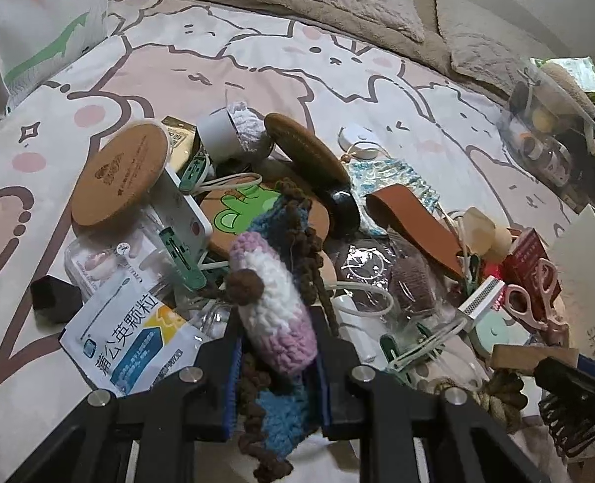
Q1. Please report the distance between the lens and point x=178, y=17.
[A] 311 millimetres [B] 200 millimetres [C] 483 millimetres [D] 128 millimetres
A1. [C] 483 millimetres

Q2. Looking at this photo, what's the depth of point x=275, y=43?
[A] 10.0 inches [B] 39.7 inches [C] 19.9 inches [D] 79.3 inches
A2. [C] 19.9 inches

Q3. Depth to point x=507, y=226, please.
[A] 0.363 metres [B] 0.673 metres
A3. [A] 0.363 metres

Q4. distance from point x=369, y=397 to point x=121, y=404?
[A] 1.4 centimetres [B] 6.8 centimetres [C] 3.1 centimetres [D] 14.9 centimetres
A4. [B] 6.8 centimetres

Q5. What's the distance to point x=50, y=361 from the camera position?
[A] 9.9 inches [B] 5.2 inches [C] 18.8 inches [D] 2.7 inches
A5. [B] 5.2 inches

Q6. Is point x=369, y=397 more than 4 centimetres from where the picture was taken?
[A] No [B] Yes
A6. [B] Yes

